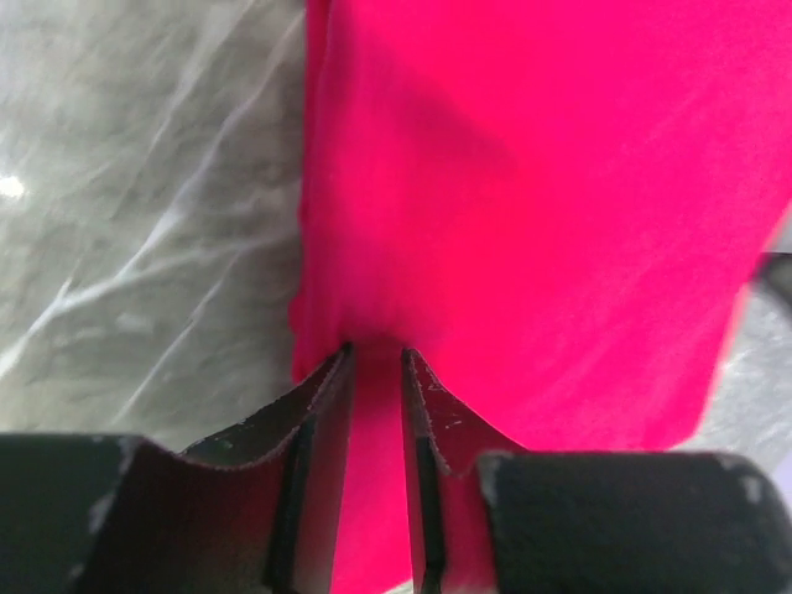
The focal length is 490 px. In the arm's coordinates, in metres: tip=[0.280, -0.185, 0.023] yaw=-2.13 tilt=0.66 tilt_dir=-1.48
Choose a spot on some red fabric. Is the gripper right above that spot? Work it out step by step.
Red fabric: at (546, 192)
Where the gripper would land: (368, 350)
Offset right in the image ≈ 0.064 m
Offset up in the image ≈ 0.043 m
Image right, in the arm's axes = (cos(yaw), sin(yaw)) = (cos(-2.13), sin(-2.13)) = (-0.531, -0.848)
Image up, in the arm's axes = (-sin(yaw), cos(yaw)) = (0.848, -0.531)
Move = offset right × image right + offset up × image up = 0.064 × (-0.531, -0.848) + 0.043 × (0.848, -0.531) = (0.002, -0.077) m
New position = tip + move = (0.280, -0.185) + (0.002, -0.077) = (0.282, -0.262) m
Length of the move = √(0.002² + (-0.077)²) = 0.077 m
Lined up (within 0.02 m)? 0.077 ≥ 0.02, so no
